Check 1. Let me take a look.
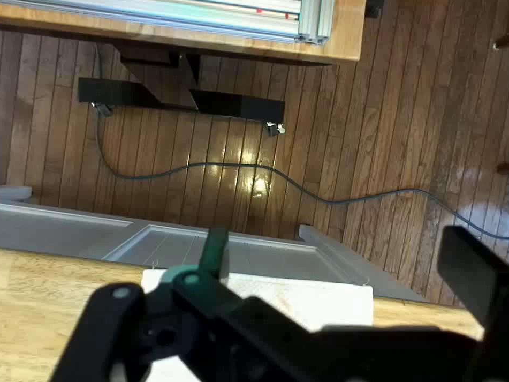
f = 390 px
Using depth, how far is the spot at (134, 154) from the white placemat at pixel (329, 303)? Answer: 1.05 meters
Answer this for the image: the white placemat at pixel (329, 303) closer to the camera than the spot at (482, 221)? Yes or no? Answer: Yes
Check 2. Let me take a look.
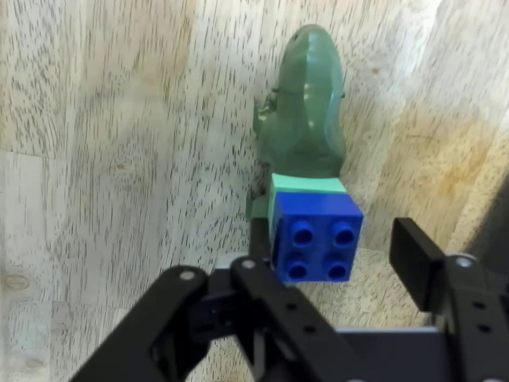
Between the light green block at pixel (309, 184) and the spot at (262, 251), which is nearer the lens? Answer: The spot at (262, 251)
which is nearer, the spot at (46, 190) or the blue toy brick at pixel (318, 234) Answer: The blue toy brick at pixel (318, 234)
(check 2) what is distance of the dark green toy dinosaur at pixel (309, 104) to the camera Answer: 0.17 meters
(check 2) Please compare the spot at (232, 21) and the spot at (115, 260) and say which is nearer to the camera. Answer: The spot at (232, 21)
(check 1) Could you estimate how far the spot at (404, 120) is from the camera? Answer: 1.41 meters
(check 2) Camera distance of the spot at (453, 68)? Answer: 0.23 meters
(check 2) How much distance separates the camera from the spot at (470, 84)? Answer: 0.23 meters
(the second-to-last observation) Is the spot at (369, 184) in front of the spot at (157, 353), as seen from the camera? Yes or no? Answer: No
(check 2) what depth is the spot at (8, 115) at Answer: 0.22 meters
